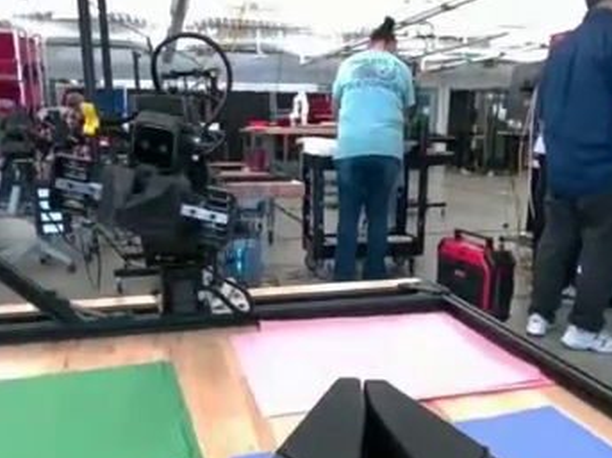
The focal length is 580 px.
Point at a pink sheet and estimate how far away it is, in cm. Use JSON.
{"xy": [416, 350], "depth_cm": 68.4}
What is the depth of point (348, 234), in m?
3.36
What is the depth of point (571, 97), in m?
2.12
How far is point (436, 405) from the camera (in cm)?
55.2
